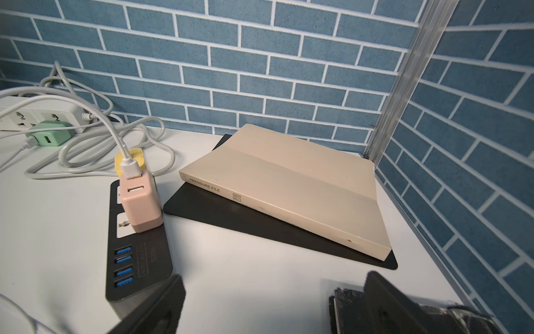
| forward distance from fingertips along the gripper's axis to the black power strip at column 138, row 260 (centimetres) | 5.3 |
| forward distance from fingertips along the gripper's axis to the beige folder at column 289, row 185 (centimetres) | 19.9 |
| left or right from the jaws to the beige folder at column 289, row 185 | right |
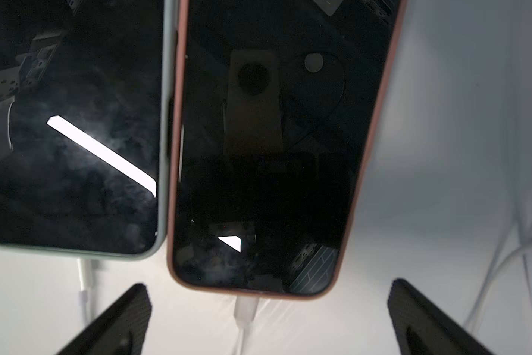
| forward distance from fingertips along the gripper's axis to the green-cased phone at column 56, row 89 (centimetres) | 2.3 |
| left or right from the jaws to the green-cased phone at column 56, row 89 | left |
